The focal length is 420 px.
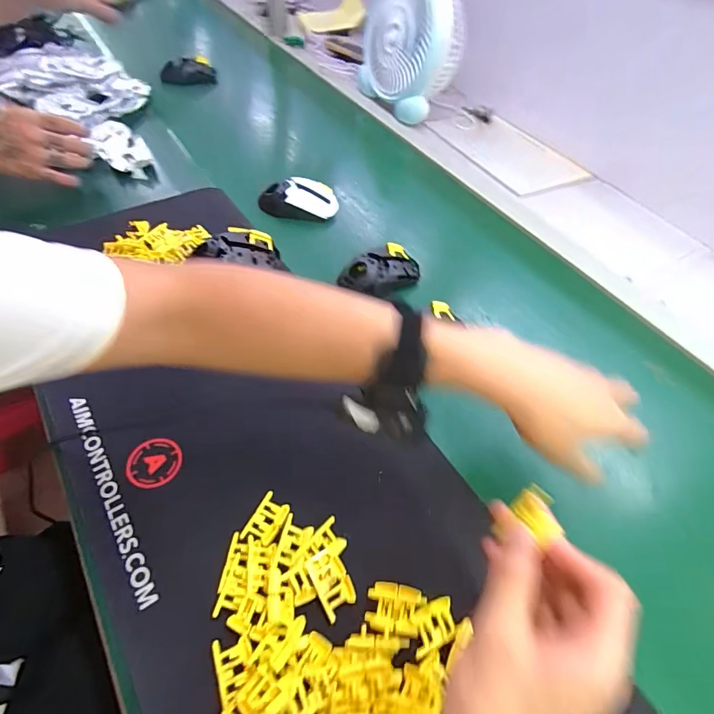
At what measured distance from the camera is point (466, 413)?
44.4 cm

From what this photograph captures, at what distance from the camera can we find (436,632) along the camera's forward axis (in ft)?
1.03

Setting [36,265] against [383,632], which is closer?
[36,265]

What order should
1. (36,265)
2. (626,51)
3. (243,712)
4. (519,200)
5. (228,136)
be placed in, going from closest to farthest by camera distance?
(36,265) < (243,712) < (519,200) < (626,51) < (228,136)

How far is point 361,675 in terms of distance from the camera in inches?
10.95

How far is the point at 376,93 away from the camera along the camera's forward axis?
3.142ft

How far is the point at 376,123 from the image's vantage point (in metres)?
0.92

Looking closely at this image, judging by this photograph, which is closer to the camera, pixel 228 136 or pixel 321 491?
pixel 321 491

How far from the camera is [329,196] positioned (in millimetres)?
655

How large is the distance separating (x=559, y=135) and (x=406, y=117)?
1.369ft

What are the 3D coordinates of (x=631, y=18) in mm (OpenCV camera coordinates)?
(541, -667, 850)

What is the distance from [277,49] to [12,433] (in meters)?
1.20

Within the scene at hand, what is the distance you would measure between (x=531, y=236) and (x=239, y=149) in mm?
784

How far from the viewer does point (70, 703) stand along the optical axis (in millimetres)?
362

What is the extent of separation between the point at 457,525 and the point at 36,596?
42.2 centimetres

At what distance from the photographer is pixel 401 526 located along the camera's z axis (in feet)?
1.42

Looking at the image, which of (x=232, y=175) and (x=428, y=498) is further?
(x=232, y=175)

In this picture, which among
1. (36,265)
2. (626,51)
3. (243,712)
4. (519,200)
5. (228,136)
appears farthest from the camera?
(228,136)

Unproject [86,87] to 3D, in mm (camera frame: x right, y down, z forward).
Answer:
(-475, -472, 741)

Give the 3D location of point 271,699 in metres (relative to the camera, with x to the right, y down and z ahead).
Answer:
(-0.057, 0.226, 0.273)

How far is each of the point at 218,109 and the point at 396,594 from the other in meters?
1.09

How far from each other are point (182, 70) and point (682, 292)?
1.06 m

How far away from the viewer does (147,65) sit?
991mm
